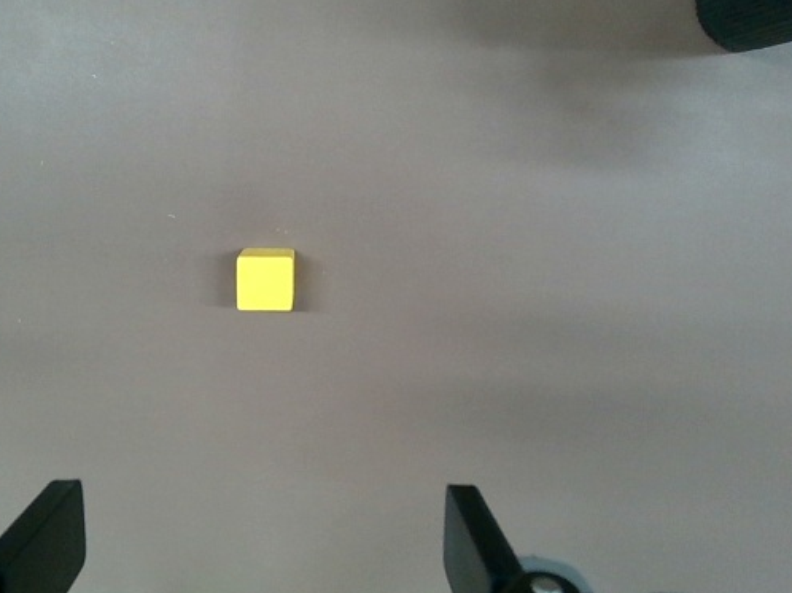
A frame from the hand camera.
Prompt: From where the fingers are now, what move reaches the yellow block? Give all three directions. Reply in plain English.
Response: Should be 0.025 m to the left, 0.021 m up and 0.385 m forward.

